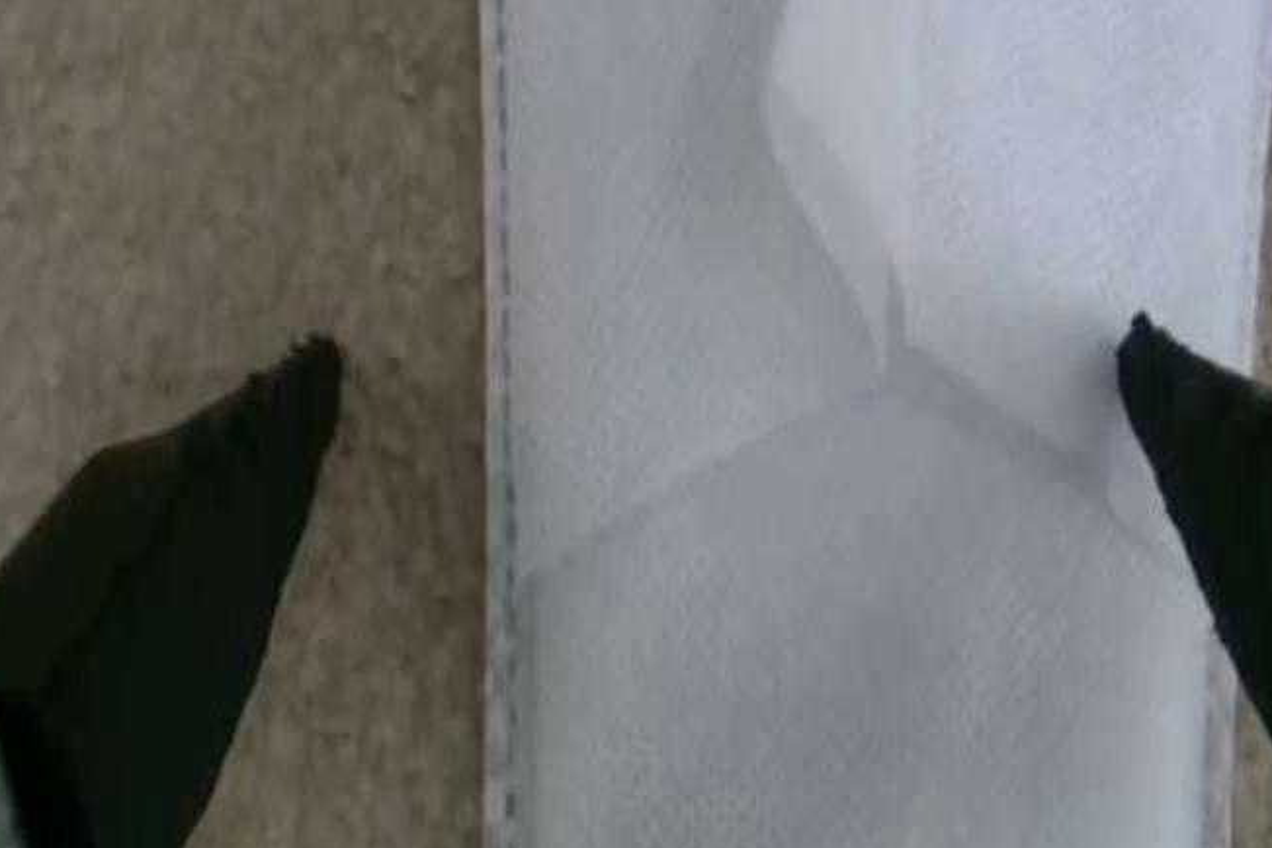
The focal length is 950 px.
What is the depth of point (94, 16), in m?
0.123
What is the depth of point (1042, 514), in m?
0.126
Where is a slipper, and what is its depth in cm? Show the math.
Position in the image: (878, 354)
Edges: (489, 330), (1253, 330)
Size in the image = 1253 − 489 = 764 px
Real size ≈ 10.4 cm
Depth = focal length × real size / size in the image = 950 × 10.4 / 764 = 12.9 cm
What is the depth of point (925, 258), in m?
0.124
